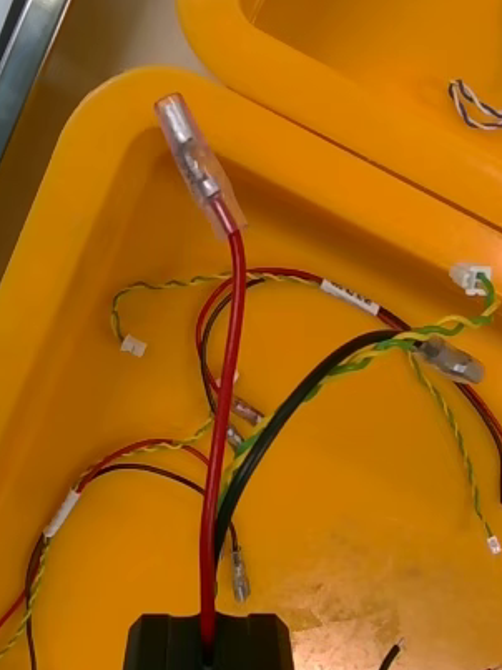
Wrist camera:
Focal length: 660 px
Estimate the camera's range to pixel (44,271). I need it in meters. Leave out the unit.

0.170

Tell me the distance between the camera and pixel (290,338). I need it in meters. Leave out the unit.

0.246

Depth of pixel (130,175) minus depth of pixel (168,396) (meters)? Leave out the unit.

-0.077

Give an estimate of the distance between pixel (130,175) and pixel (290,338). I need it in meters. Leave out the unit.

0.098

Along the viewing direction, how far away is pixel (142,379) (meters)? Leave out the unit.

0.246

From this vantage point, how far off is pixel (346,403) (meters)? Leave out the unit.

0.254

